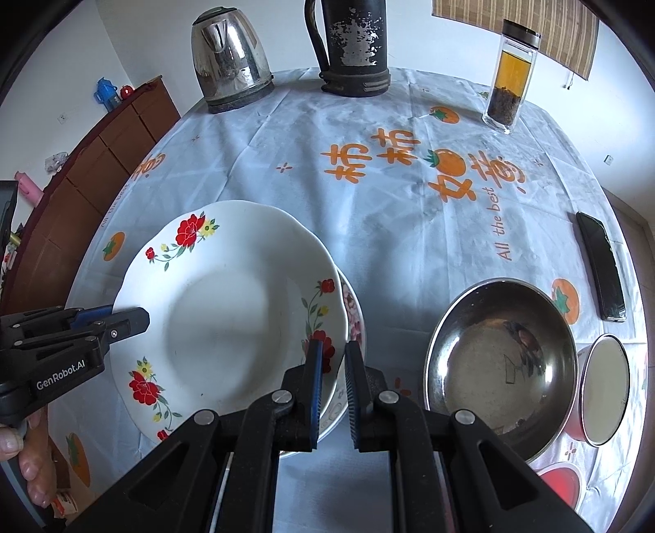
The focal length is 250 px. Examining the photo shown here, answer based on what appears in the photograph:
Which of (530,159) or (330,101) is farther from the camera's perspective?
(330,101)

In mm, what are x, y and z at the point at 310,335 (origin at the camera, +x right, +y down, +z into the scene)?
(-12, 31, 143)

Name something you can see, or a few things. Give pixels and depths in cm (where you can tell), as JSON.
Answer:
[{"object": "steel kettle", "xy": [230, 57]}, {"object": "black phone", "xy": [601, 267]}, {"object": "tea bottle", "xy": [510, 78]}, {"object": "black kettle", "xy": [351, 44]}, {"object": "brown cabinet", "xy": [91, 189]}, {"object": "steel bowl", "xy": [502, 361], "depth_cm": 15.2}]

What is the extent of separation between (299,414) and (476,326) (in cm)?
14.4

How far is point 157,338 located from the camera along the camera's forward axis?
16.2 cm

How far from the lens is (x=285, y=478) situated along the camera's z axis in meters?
0.154

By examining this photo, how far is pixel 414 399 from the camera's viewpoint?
17.4 centimetres

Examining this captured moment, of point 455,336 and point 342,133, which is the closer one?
point 455,336

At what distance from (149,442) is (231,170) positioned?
0.353 metres

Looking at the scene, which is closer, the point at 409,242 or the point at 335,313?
the point at 335,313

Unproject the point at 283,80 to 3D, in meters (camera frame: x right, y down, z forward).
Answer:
(-0.115, -0.492, 0.459)

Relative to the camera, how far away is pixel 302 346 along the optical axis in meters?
0.147

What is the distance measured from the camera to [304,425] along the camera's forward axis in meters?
0.070

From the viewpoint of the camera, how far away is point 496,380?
15.0cm

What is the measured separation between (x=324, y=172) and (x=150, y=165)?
14.89 inches

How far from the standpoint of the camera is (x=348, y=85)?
35.6 centimetres

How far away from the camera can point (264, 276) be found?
0.567 feet

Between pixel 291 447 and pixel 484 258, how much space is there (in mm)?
237
